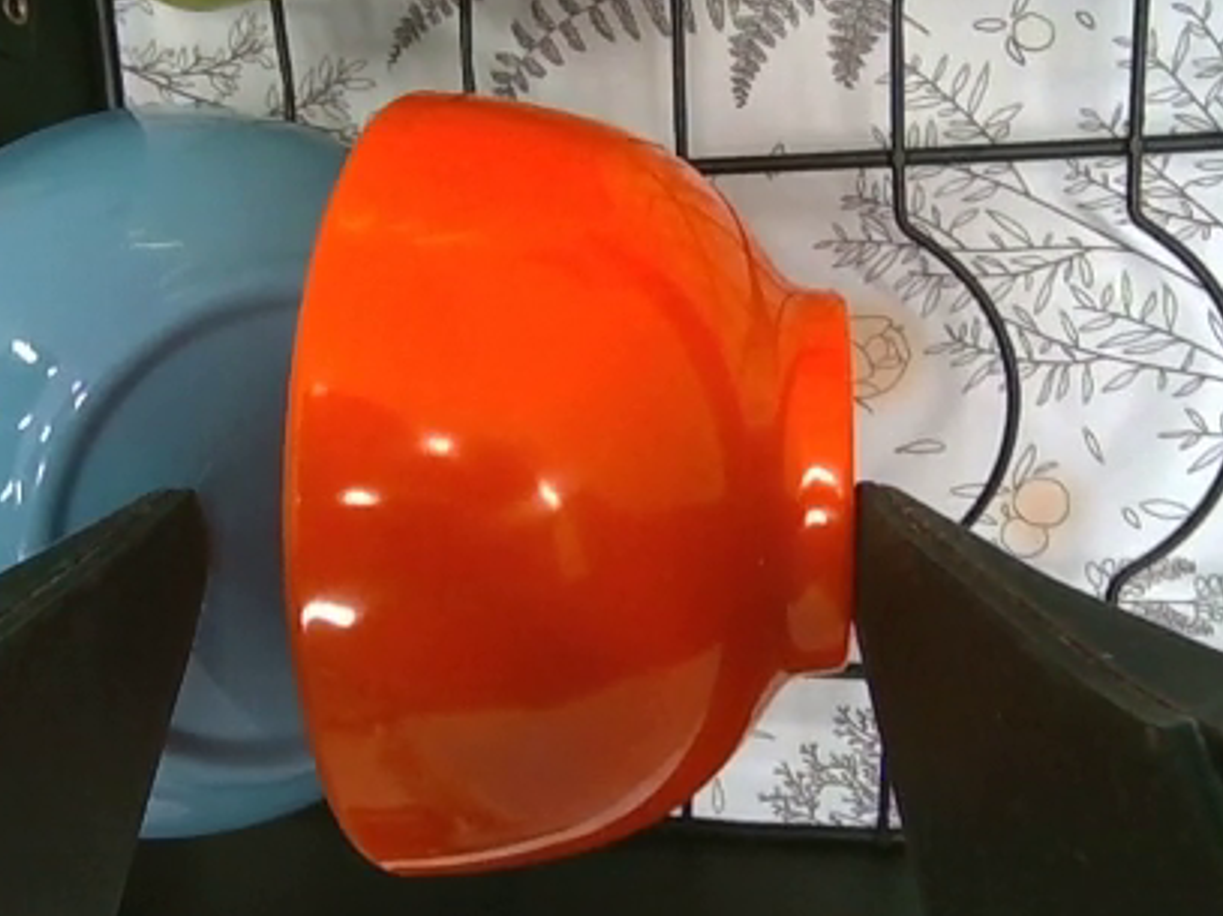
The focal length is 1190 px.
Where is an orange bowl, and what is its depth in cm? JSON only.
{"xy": [569, 439], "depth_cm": 12.8}
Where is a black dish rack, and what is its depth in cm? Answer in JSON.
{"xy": [13, 16], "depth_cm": 17.9}
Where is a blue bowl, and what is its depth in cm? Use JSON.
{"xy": [61, 346], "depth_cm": 14.1}
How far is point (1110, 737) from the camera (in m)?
0.081
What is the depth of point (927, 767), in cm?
11.8
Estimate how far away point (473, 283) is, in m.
0.133
